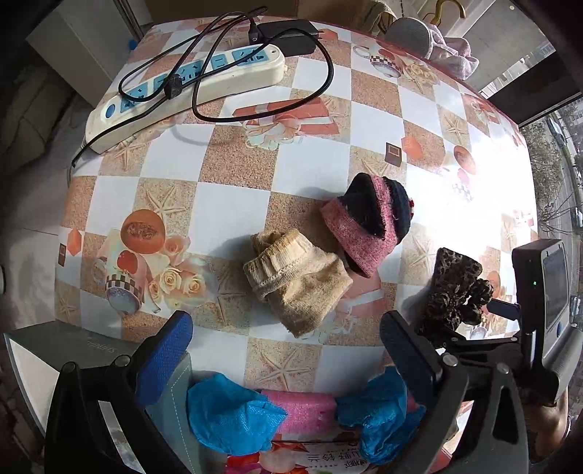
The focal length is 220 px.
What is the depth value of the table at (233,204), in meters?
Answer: 0.186m.
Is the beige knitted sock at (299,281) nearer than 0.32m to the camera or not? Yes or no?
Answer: Yes.
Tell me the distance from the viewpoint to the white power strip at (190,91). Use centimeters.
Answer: 15.9cm.
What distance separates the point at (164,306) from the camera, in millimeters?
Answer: 178mm.
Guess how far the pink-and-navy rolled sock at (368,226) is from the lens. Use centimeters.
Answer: 15.4cm.
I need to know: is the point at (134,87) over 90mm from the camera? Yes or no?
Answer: Yes.
